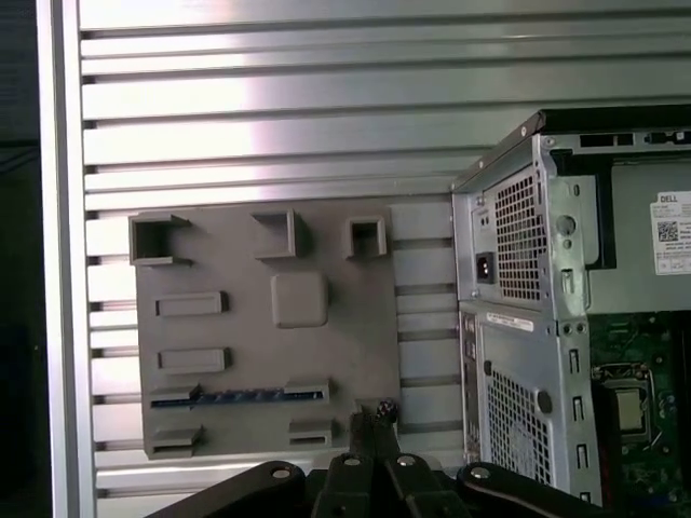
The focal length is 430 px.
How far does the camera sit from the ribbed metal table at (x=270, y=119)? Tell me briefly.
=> Approximately 373 mm.
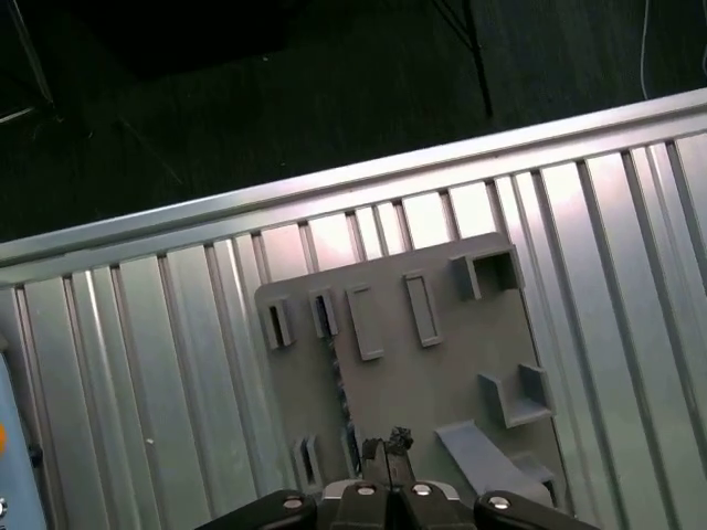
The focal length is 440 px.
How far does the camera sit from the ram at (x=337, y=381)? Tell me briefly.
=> Approximately 346 mm.
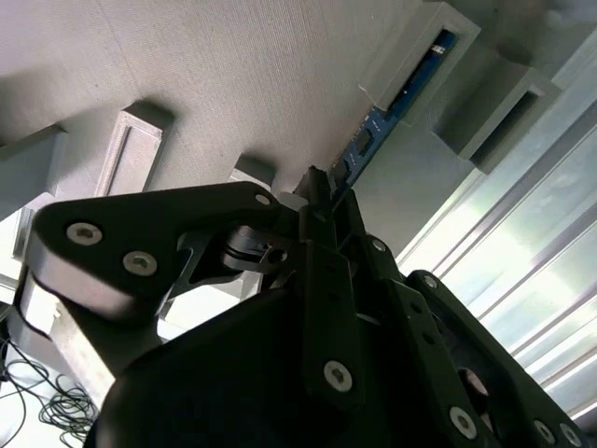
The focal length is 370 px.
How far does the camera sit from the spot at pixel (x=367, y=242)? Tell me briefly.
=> Approximately 123 mm.
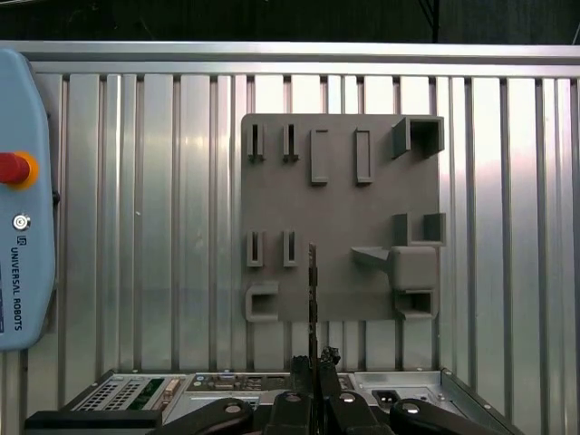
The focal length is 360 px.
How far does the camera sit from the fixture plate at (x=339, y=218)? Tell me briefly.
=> Approximately 375 mm.
